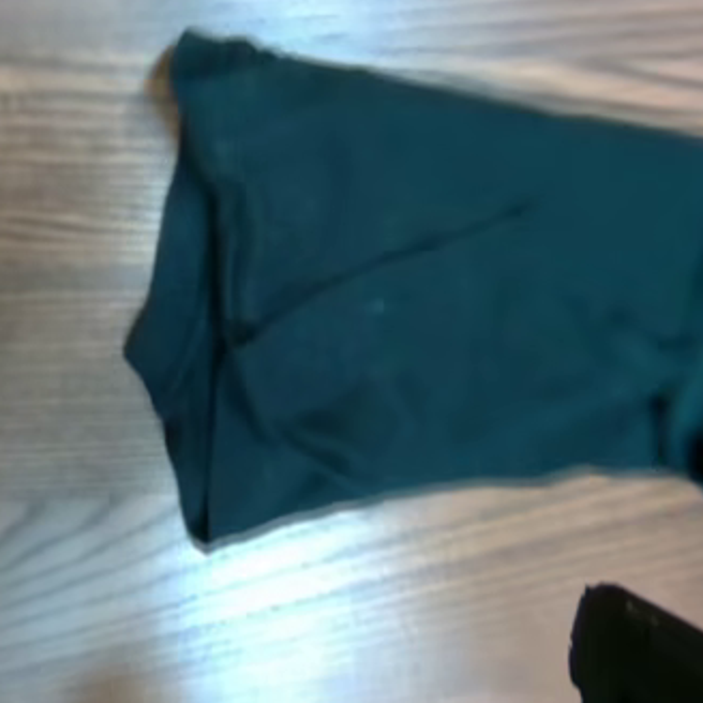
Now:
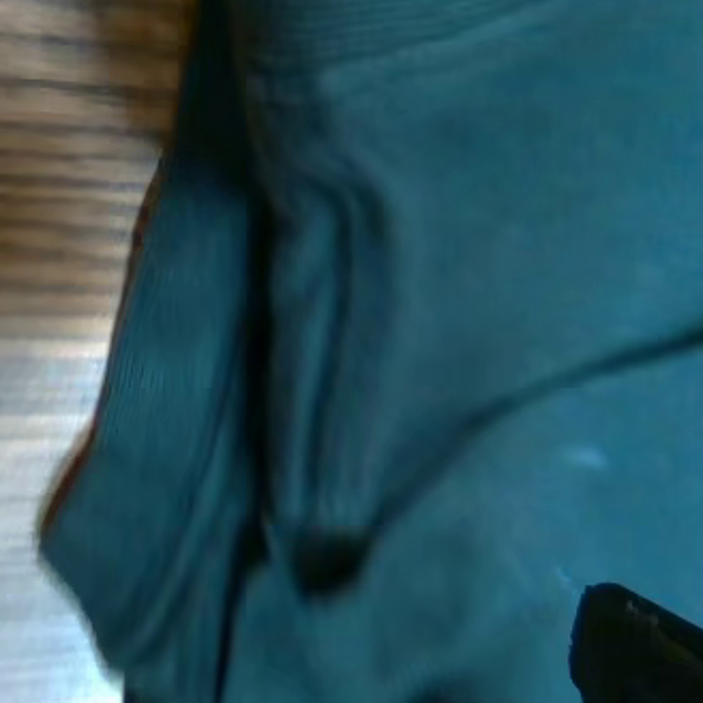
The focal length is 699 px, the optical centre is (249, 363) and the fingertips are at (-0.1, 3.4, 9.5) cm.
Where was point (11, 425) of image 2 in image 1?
[112, 294]
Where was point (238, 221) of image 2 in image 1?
[206, 199]
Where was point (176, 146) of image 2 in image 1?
[178, 167]
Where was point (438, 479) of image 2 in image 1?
[297, 308]
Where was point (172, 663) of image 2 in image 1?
[186, 403]
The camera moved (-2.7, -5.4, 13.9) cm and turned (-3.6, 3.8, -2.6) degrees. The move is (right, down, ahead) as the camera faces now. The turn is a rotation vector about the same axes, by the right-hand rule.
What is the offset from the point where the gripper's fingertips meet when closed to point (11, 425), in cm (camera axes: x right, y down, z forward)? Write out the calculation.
Same point in image 1: (112, 294)
Lens distortion: small
Corrected for the turn = (112, 294) rotated by (3.6, -3.8, 2.6) degrees = (66, 241)
Shift in y = 241 − 425 = -184 px
Pixels from centre = 241 − 363 = -122 px
Depth = (focal length × move down − pixels from centre × move ahead) ÷ shift = (699 × (-5.4) − (-122) × 13.9) ÷ (-184) = (-3774.6 − (-1695.8)) ÷ (-184) = -2078.8 ÷ (-184) = 11.3 cm
Right of the camera = (x − centre x) × depth ÷ focal length = (11 − 249) × 11.3 ÷ 699 = -3.8 cm
Down from the camera = (y − centre y) × depth ÷ focal length = (425 − 363) × 11.3 ÷ 699 = 1.0 cm
Offset = (right, down, depth) − fingertips = (-3.8, 1.0, 11.3) − (-0.1, 3.4, 9.5) = (-3.7, -2.4, 1.8) cm
Between the fingers? no
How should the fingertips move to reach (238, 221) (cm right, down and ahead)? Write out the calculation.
Same point in image 1: (206, 199)
Lens distortion: small
Corrected for the turn = (206, 199) rotated by (3.6, -3.8, 2.6) degrees = (167, 148)
Shift in y = 148 − 221 = -73 px
Pixels from centre = 148 − 363 = -215 px
Depth = (focal length × move down − pixels from centre × move ahead) ÷ shift = (699 × (-5.4) − (-215) × 13.9) ÷ (-73) = (-3774.6 − (-2988.5)) ÷ (-73) = -786.1 ÷ (-73) = 10.8 cm
Right of the camera = (x − centre x) × depth ÷ focal length = (238 − 249) × 10.8 ÷ 699 = -0.2 cm
Down from the camera = (y − centre y) × depth ÷ focal length = (221 − 363) × 10.8 ÷ 699 = -2.2 cm
Offset = (right, down, depth) − fingertips = (-0.2, -2.2, 10.8) − (-0.1, 3.4, 9.5) = (-0.1, -5.6, 1.3) cm
Between the fingers? no
